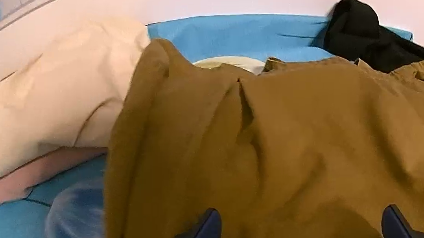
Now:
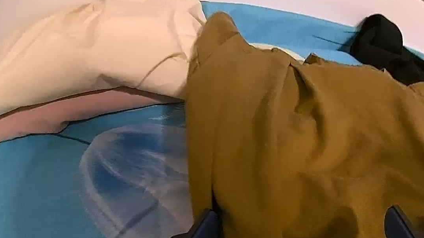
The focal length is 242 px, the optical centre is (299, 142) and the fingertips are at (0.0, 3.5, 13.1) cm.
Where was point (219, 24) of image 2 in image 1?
[151, 54]
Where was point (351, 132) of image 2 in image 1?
[305, 155]
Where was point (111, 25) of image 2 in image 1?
[44, 84]
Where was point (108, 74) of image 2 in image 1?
[44, 140]
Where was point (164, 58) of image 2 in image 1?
[95, 108]
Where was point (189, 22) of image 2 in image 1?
[126, 57]
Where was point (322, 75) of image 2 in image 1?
[270, 87]
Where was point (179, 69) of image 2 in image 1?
[112, 116]
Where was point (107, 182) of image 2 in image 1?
out of view
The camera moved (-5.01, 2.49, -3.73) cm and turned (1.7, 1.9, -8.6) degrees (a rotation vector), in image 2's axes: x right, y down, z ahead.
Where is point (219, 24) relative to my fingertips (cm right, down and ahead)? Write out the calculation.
Match in image 1: (151, 54)
Lens distortion: too large to triangulate
Estimated depth ≈ 23.0 cm
Right of the camera ≈ -8.6 cm
Down from the camera ≈ -12.7 cm
From the fingertips = (right, down, depth) - fingertips = (-8.6, -12.7, 23.0) - (0.0, 3.5, 13.1) = (-8.6, -16.2, 9.9) cm
Between the fingers? no
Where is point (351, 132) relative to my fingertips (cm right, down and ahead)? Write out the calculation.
Match in image 1: (305, 155)
Lens distortion: small
Corrected for the turn = (305, 155) rotated by (-1.7, -1.9, 8.6) degrees = (294, 162)
Shift in x = 294 - 351 = -57 px
Pixels from centre = 294 - 299 = -5 px
Depth = (focal length · move right - pixels from centre · move ahead) / shift = (242 · (-5.01) - (-5) · (-3.73)) / (-57) = (-1212.42 - 18.65) / (-57) = -1231.07 / (-57) = 21.6 cm
Right of the camera = (x - centre x) · depth / focal length = (351 - 299) · 21.6 / 242 = 4.6 cm
Down from the camera = (y - centre y) · depth / focal length = (132 - 142) · 21.6 / 242 = -0.9 cm
From the fingertips = (right, down, depth) - fingertips = (4.6, -0.9, 21.6) - (0.0, 3.5, 13.1) = (4.6, -4.4, 8.5) cm
Between the fingers? no
